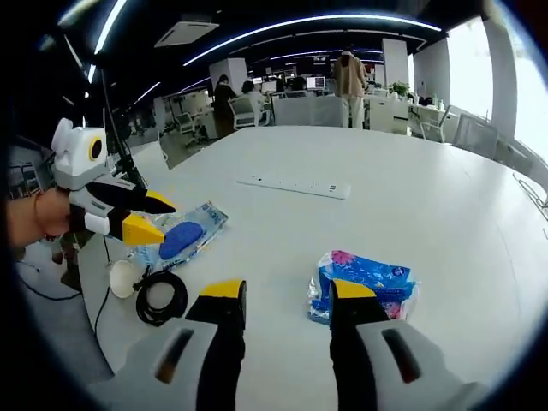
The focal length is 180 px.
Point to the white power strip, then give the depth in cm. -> [294, 185], 44.6 cm
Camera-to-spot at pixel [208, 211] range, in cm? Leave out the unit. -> 36.6
